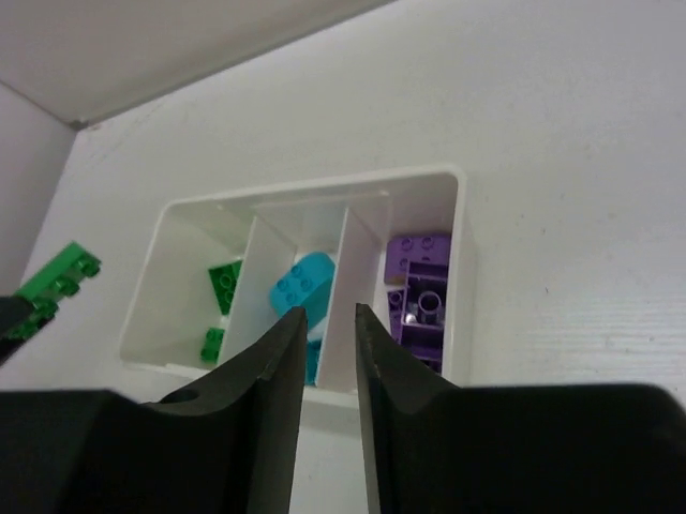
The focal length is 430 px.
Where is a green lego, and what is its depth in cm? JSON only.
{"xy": [206, 356], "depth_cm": 37.8}
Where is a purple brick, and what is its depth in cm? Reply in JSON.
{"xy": [430, 248], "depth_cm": 30.7}
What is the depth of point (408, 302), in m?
0.26
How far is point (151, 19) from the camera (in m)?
0.54
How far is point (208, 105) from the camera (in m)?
0.56
